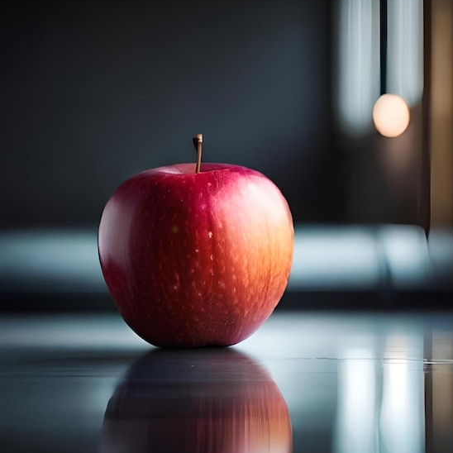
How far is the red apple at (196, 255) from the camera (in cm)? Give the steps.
Edge pixels: (98, 253), (293, 253)
True size ~ 7.1 cm
Apparent size = 293 - 98 = 195 px
Focal length ~ 1770 px
Distance from the camera = focal length * true size / apparent size = 1770 * 7.1 / 195 = 64.4 cm
